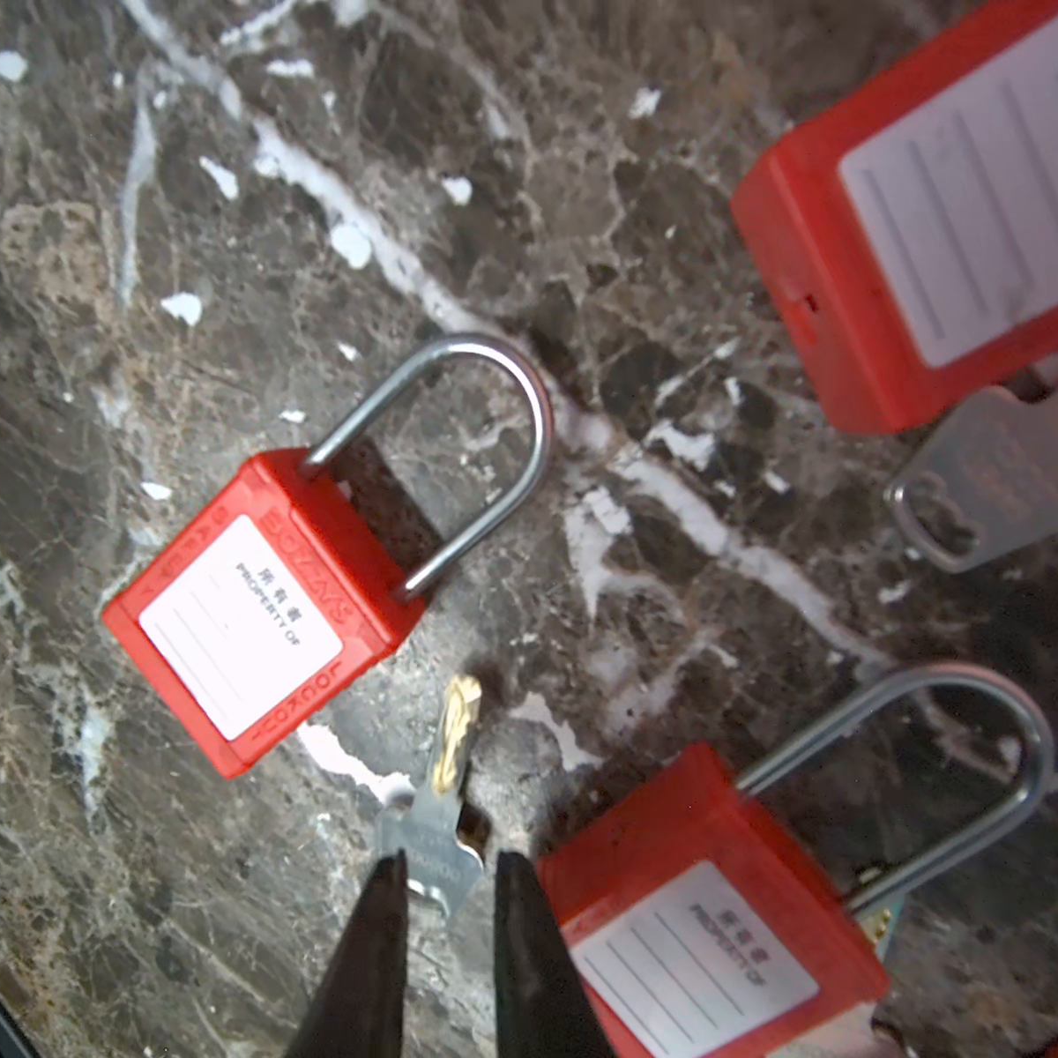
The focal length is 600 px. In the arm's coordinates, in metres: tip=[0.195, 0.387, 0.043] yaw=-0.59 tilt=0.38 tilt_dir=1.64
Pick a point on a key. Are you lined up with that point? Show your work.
Key: at (435, 812)
Spot straight below the gripper: (472, 784)
Gap right in the image: about -0.009 m
Gap up in the image: about -0.007 m
Image right, in the arm's axes = (cos(yaw), sin(yaw)) = (cos(-0.59), sin(-0.59)) = (0.831, -0.556)
Image up, in the arm's axes = (-sin(yaw), cos(yaw)) = (0.556, 0.831)
Move = gap right * image right + gap up * image up = -0.009 * (0.831, -0.556) + (-0.007) * (0.556, 0.831) = (-0.011, -0.001) m
Target = tip + move = (0.195, 0.387) + (-0.011, -0.001) = (0.184, 0.386) m
Length of the move = sqrt((-0.011)^2 + (-0.001)^2) = 0.011 m
Lined up (within 0.02 m)? 0.011 < 0.02, so yes
